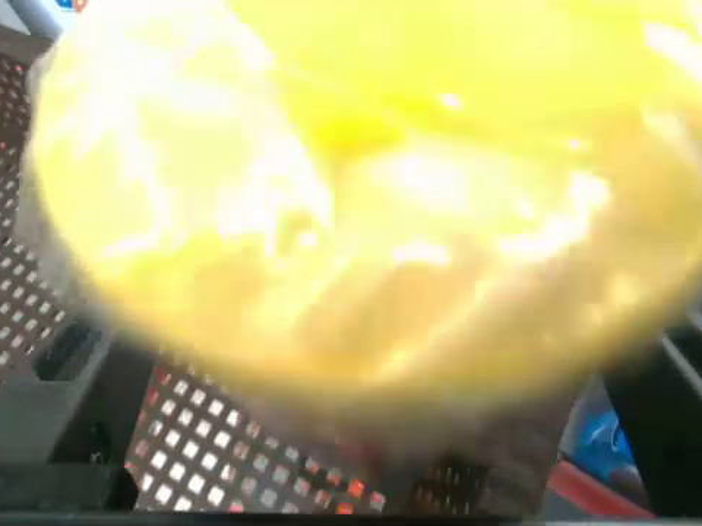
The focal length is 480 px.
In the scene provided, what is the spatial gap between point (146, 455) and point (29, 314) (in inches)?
4.20

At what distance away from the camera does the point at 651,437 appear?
94 millimetres

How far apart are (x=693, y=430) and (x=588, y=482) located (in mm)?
498

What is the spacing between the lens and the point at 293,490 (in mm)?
232

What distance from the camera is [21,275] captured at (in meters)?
0.277

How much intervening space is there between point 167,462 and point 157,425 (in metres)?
0.020

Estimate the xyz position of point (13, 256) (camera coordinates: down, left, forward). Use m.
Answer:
(-0.004, 0.202, 0.282)

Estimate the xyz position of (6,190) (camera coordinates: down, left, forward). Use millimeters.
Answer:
(-47, 222, 305)

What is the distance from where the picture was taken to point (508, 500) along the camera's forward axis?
0.153 m

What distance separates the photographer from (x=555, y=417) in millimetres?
164

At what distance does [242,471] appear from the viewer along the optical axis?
23.5cm

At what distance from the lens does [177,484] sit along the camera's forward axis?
233 millimetres

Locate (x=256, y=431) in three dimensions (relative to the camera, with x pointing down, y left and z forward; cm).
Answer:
(8.5, 4.8, 24.2)

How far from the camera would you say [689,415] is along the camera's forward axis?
0.274 ft

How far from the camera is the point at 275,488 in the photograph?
0.232 meters

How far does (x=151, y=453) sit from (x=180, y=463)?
17 millimetres
